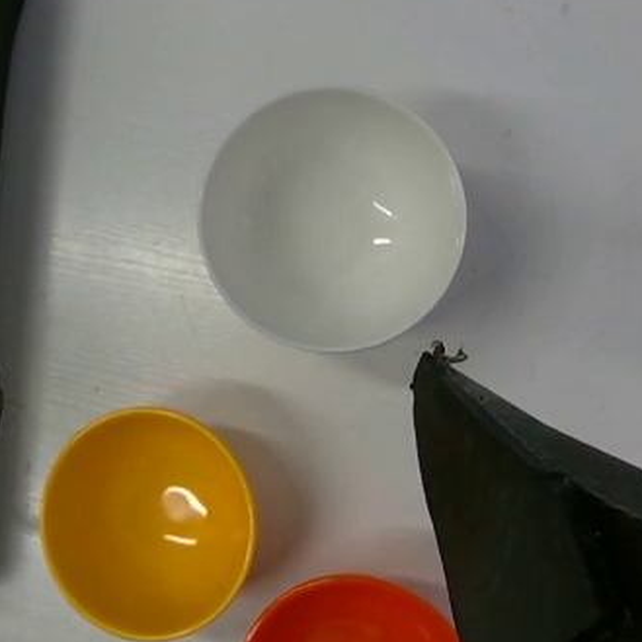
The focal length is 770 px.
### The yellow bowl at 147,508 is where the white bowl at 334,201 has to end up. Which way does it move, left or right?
left

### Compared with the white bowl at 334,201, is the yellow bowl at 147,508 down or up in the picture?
down

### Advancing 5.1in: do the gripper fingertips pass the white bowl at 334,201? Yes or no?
no

